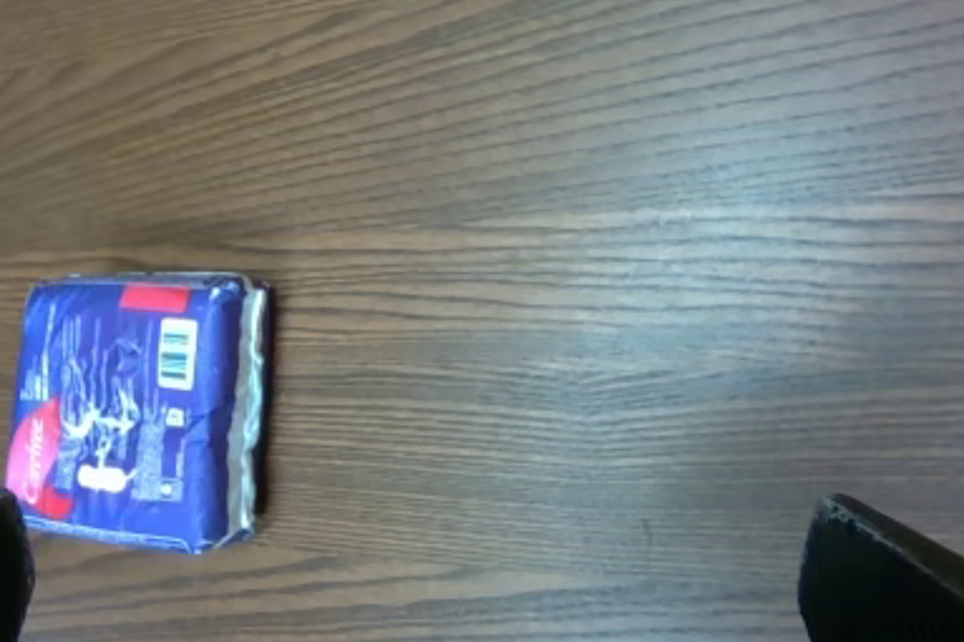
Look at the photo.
- How broad is the purple packet?
- The width across the purple packet works out to 5.3 in.
- How far does the camera sit from the purple packet?
- From the lens, the purple packet is about 15.7 in away.
